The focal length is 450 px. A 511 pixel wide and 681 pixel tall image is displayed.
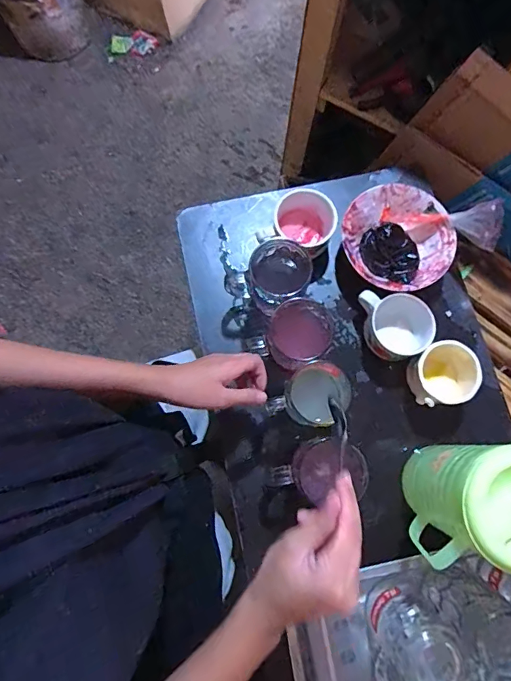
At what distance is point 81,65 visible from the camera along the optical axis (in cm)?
158.6

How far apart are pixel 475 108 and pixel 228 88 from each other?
3.712ft

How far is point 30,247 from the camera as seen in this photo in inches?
56.29

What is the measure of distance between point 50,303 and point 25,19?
990mm

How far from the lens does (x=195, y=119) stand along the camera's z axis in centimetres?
147.8

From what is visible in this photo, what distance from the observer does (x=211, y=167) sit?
143.7cm

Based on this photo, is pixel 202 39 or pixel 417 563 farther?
pixel 202 39

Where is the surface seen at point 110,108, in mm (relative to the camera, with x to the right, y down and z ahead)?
(-500, -803, 1524)

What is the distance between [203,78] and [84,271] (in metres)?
0.78

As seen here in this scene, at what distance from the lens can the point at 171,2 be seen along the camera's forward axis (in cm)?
145.9

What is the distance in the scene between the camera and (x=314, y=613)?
345 millimetres

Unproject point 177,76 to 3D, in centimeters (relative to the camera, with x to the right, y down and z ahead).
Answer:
(-26.8, -91.6, 151.8)

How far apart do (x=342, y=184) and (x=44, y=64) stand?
150.3 cm

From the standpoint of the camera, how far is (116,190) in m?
1.48

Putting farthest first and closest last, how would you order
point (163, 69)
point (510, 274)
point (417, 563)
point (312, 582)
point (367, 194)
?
point (163, 69) → point (510, 274) → point (367, 194) → point (417, 563) → point (312, 582)

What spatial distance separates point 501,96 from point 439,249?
0.21 m

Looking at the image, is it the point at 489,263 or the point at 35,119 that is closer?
the point at 489,263

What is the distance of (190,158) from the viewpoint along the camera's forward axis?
1443 mm

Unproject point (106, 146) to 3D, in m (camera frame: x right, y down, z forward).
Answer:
(-0.503, -0.659, 1.499)

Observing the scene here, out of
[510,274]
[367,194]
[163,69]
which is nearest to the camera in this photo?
[367,194]

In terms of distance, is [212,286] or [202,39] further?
[202,39]

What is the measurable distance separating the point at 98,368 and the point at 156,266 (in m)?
1.01

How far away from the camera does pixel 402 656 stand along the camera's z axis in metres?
0.47
